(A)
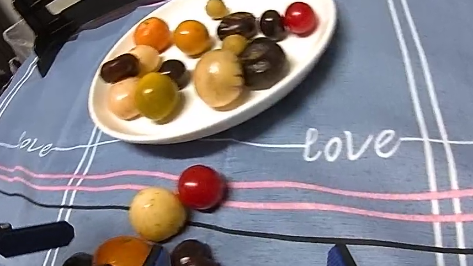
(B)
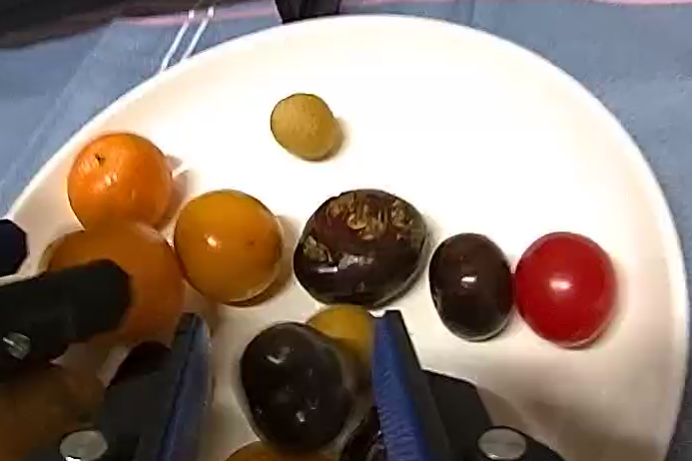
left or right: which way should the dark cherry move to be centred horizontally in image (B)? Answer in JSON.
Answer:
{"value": "left"}
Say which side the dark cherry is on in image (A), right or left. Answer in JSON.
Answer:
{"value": "left"}
